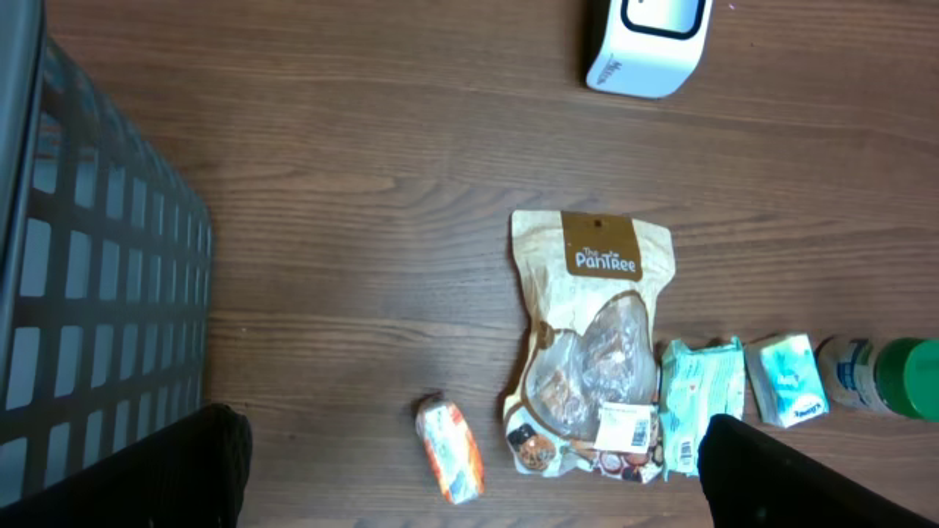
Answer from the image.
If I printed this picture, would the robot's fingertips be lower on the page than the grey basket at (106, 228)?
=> Yes.
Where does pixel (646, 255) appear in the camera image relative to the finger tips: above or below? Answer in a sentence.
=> Pixel (646, 255) appears above the finger tips in the camera image.
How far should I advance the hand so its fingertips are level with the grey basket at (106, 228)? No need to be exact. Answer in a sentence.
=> I'd say 11 cm.
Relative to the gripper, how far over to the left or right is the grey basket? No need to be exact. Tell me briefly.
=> About 15 cm left, I think.
